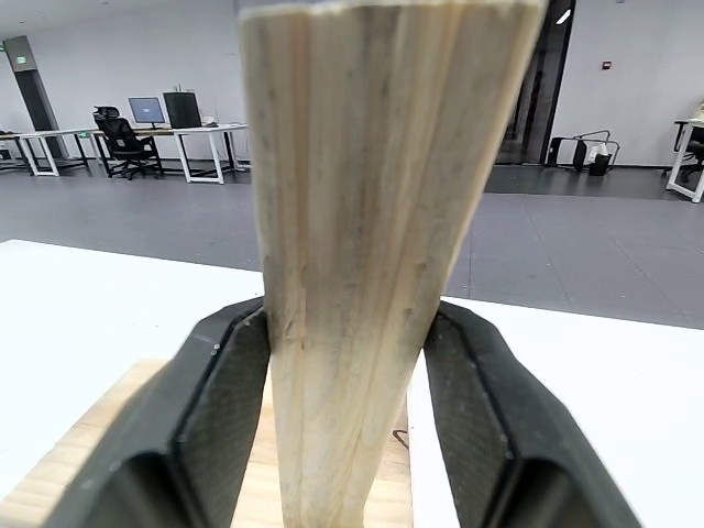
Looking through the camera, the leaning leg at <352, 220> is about 66 millimeters away.
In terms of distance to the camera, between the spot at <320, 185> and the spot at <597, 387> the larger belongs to the spot at <597, 387>.
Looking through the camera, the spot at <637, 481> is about 212 millimeters away.
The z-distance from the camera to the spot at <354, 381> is 92 millimeters.
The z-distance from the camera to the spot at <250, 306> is 83 millimeters.
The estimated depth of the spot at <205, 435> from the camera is 55 millimeters.
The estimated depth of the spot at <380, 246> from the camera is 69 millimeters.
